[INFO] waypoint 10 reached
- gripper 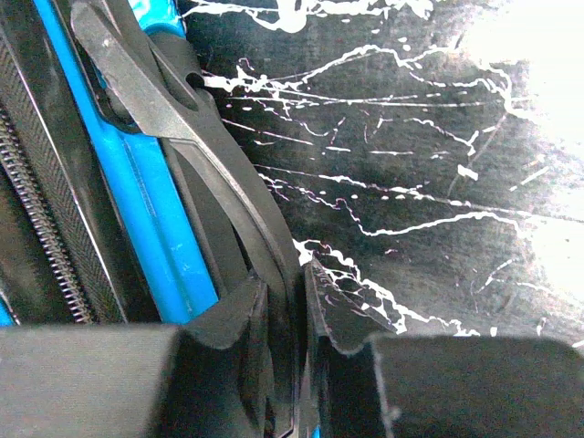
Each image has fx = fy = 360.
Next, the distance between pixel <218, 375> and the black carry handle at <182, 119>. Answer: Around 82 mm.
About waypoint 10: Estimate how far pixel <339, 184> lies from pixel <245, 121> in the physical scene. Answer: Around 63 mm.
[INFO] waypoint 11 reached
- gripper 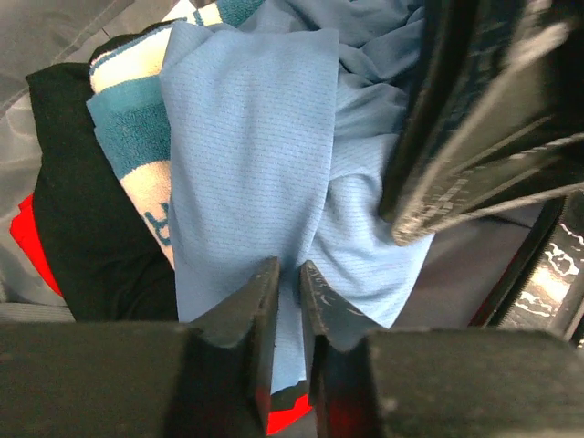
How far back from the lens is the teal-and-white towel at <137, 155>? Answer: Around 215 mm.
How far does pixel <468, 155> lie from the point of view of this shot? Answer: Around 131 mm.
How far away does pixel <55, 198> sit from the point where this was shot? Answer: Around 255 mm.
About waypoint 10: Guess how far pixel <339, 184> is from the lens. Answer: Around 180 mm.
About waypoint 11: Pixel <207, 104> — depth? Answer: Around 142 mm.
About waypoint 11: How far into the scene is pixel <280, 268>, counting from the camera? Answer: Around 130 mm.
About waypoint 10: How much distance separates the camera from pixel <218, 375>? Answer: Around 50 mm.
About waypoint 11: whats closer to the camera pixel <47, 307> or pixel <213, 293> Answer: Pixel <213, 293>.
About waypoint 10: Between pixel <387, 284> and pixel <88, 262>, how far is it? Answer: Around 137 mm.
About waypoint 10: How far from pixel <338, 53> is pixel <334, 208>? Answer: Around 74 mm.
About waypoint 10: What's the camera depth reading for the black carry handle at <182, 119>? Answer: Around 109 mm.
